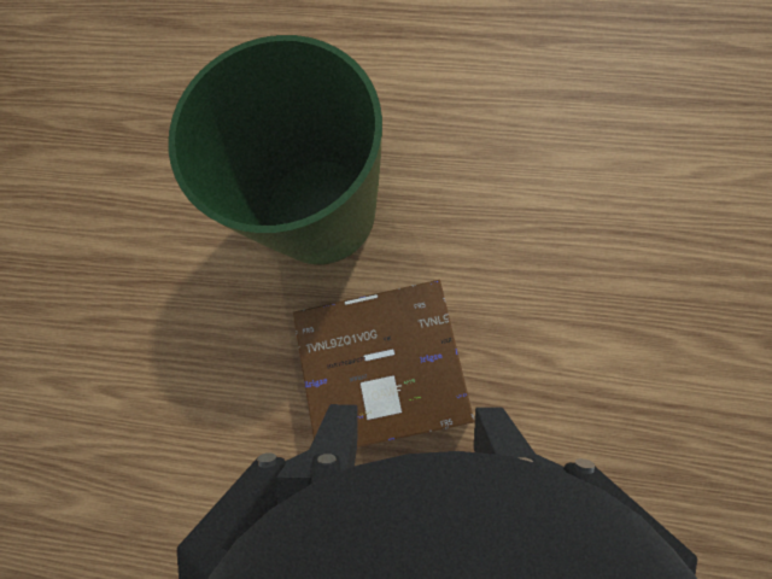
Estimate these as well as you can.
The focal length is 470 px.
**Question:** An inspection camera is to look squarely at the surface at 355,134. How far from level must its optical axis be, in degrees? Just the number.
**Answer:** 8

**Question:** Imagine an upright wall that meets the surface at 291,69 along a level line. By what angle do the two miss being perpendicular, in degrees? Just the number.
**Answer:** 83

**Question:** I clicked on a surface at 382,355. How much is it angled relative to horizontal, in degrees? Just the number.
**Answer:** 0

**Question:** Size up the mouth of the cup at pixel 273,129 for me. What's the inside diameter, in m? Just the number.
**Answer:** 0.07

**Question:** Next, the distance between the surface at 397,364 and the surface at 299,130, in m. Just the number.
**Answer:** 0.12

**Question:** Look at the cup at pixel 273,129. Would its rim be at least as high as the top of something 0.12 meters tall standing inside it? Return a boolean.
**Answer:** false

